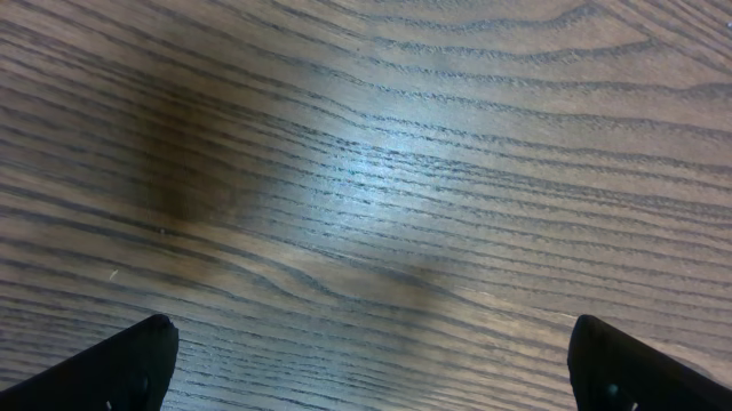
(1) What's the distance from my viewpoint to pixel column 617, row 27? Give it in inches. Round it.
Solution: 6 in.
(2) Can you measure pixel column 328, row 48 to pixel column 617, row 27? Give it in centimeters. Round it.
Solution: 12 cm.
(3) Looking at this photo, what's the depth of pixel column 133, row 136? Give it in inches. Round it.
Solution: 5 in.
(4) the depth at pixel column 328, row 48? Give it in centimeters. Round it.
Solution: 13 cm.
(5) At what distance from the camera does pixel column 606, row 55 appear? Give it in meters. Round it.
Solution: 0.15 m.
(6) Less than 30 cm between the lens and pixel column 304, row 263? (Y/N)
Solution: Y.
